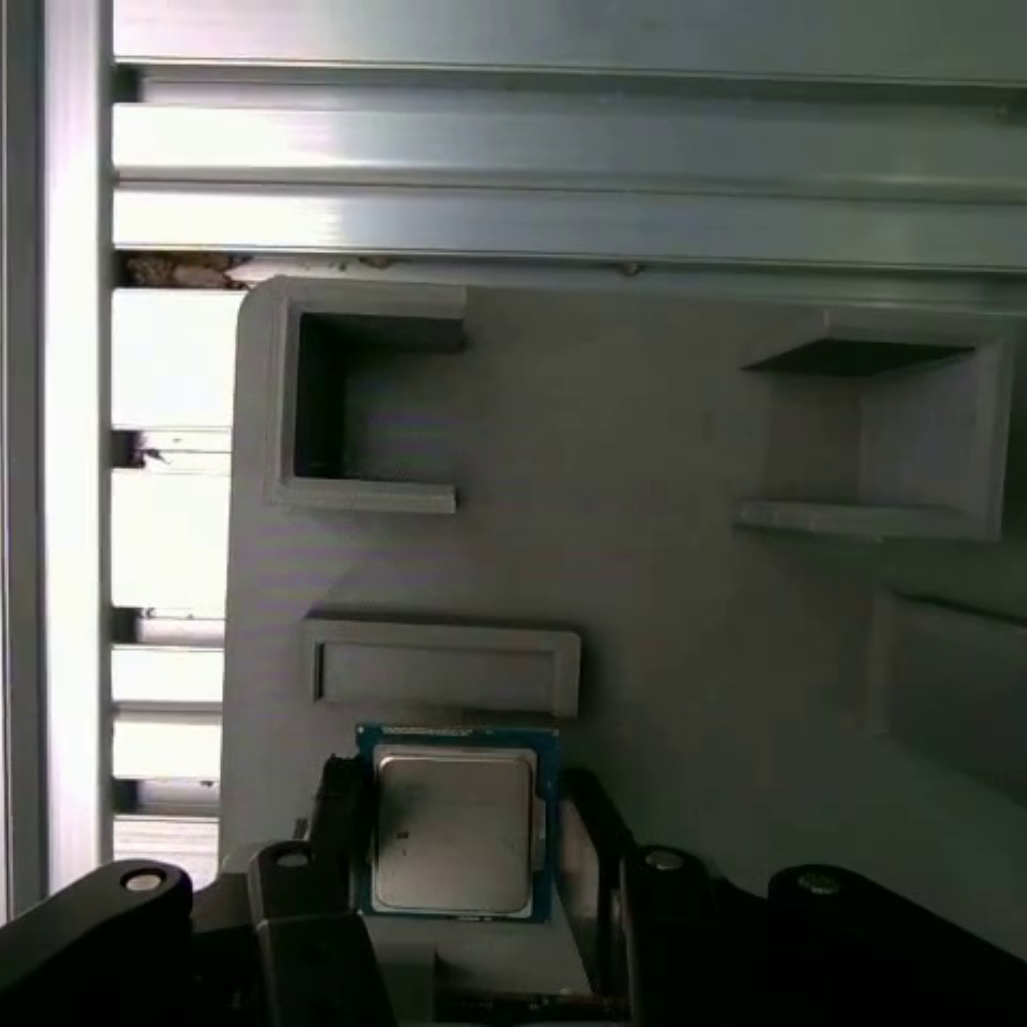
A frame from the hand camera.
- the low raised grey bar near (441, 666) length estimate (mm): 56
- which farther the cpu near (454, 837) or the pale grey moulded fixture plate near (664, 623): pale grey moulded fixture plate
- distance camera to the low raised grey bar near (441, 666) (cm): 17.5
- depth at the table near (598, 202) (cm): 18.6
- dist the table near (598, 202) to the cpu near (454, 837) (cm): 13.6
